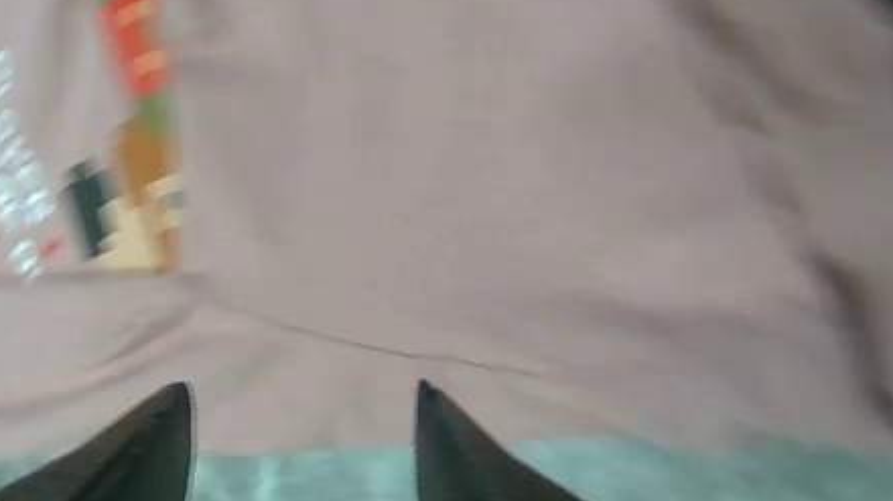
### The pink cloth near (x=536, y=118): left or right of the hand?
The pink cloth? right.

### What forward advance puts the fingertips level with the pink cloth? In centimetres, please.
That'd be 12.8cm.

